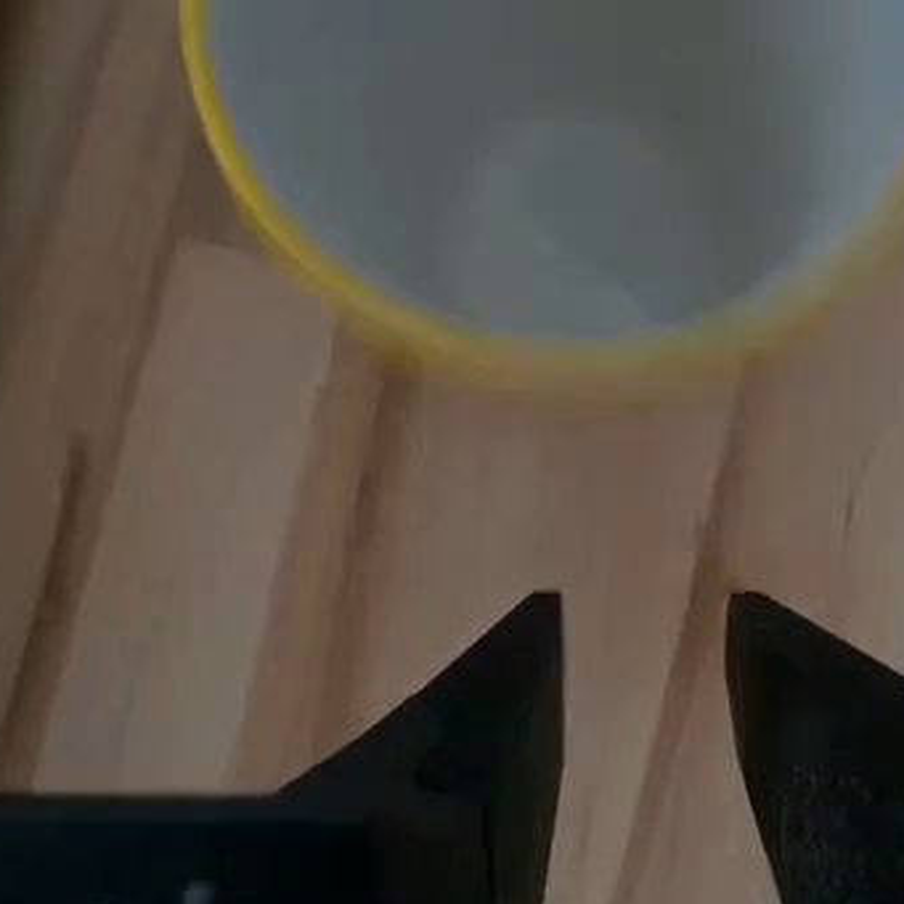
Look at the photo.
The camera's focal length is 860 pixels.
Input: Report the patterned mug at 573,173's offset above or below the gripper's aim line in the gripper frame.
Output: up by 2.2 inches
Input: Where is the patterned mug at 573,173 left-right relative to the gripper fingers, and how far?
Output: left by 0.5 inches
